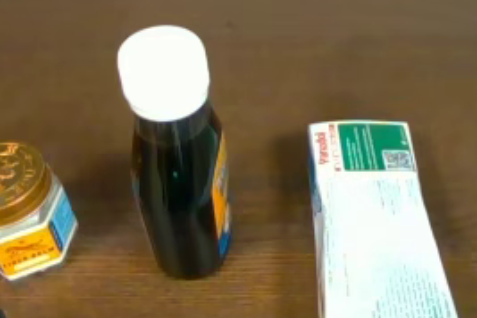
The white cap seen at x=163, y=61 vs the small gold-lidded jar: smaller in real life is the white cap.
Horizontal move in the image needed to bring the small gold-lidded jar to the white cap seen at x=163, y=61: right.
Along the image's vertical axis, the small gold-lidded jar is displaced from the white cap seen at x=163, y=61 in this direction: down.
